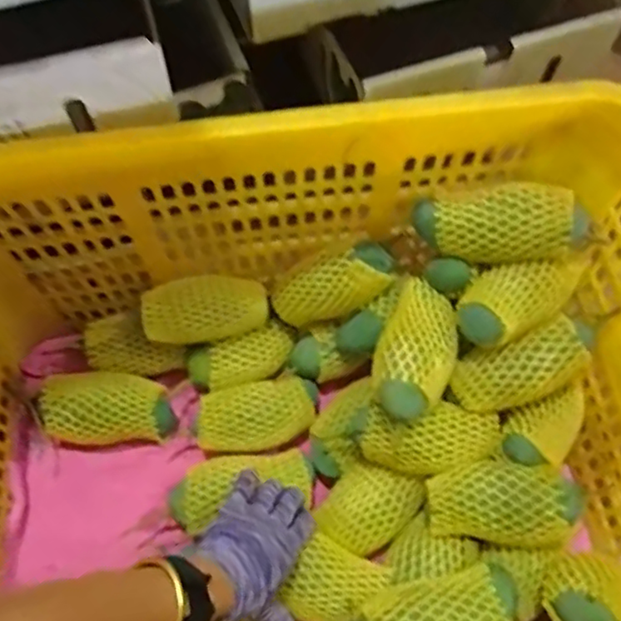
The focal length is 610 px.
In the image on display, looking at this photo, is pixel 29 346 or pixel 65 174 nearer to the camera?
pixel 65 174

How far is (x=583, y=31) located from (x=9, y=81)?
52.8 centimetres

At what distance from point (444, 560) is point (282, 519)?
150 mm

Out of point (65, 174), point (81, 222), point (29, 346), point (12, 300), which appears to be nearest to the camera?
point (65, 174)

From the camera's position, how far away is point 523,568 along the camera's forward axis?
1.750ft

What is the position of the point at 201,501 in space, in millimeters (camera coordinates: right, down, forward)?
(-100, 176, 560)

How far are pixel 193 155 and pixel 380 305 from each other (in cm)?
23.7

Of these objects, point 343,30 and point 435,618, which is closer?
point 435,618

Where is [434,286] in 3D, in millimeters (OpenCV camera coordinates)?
(116, -22, 572)

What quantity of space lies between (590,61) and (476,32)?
0.138 metres

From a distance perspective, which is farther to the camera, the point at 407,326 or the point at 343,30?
the point at 343,30

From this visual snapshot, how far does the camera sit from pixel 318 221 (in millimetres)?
573

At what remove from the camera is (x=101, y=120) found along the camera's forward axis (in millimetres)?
464

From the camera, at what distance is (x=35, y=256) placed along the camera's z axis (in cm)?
55.4

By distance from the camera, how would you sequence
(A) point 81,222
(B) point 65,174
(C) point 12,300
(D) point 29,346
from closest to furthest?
(B) point 65,174, (A) point 81,222, (C) point 12,300, (D) point 29,346

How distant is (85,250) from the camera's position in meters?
0.572

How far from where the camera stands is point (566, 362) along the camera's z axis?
20.71 inches

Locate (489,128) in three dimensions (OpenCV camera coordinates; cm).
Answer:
(14.1, -14.4, 48.1)

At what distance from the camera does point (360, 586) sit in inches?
20.53

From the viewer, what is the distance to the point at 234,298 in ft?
1.982

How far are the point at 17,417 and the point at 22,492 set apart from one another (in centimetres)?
7.8

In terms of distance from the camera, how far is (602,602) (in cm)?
47.1

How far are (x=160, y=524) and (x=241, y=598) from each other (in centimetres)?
18.2
